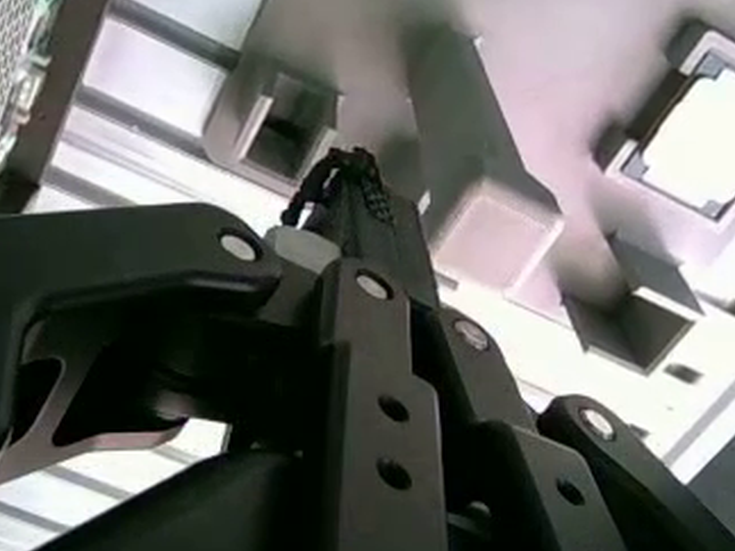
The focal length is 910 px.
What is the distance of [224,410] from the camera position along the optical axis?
0.115 m

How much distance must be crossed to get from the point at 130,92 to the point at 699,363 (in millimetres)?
285

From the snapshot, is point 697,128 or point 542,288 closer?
point 697,128

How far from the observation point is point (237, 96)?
0.351 meters

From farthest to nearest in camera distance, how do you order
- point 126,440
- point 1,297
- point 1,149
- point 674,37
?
1. point 674,37
2. point 1,149
3. point 126,440
4. point 1,297

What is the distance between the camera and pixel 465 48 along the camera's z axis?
0.324 m

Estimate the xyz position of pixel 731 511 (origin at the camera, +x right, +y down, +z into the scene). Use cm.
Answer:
(64.1, 41.6, 163.4)

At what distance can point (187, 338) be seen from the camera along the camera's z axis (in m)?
0.111

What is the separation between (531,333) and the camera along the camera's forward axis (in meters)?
0.420

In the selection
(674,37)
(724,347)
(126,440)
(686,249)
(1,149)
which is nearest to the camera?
(126,440)

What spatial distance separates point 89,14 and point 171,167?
0.074m

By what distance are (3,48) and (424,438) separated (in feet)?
0.711

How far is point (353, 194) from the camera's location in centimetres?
16.2

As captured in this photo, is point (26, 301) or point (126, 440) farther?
point (126, 440)

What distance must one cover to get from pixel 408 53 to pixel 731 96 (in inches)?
4.72

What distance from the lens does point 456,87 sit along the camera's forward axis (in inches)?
11.74

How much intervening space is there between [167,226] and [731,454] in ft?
5.298

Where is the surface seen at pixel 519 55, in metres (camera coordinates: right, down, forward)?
(0.057, -0.083, 0.347)

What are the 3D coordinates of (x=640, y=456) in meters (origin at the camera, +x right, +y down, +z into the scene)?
(0.036, 0.024, 0.122)

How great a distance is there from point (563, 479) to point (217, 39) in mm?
280

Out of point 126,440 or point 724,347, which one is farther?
point 724,347

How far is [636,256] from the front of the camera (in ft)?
1.243

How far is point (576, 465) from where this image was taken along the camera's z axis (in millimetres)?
106
